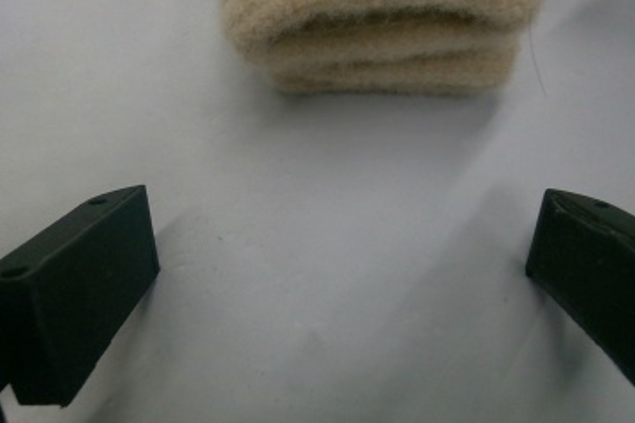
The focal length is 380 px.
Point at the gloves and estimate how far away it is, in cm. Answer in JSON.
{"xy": [376, 44], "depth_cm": 9.4}
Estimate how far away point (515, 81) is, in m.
0.123
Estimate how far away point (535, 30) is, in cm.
13.3
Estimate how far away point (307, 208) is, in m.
0.102
